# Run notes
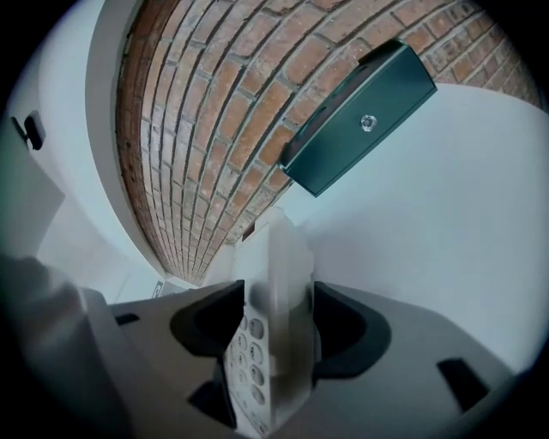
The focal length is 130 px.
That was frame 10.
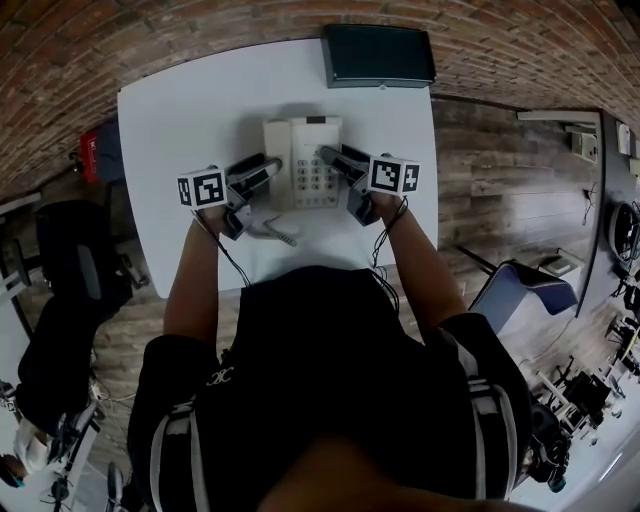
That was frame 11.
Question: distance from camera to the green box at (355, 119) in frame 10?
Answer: Approx. 0.113 metres.

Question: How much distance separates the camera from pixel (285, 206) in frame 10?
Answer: Approx. 0.318 metres.

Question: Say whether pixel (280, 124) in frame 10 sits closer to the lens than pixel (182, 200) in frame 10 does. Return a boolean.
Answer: True

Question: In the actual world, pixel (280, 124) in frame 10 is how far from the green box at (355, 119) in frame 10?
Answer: Approx. 0.182 metres.

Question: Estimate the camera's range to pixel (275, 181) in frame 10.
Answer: Approx. 0.350 metres.

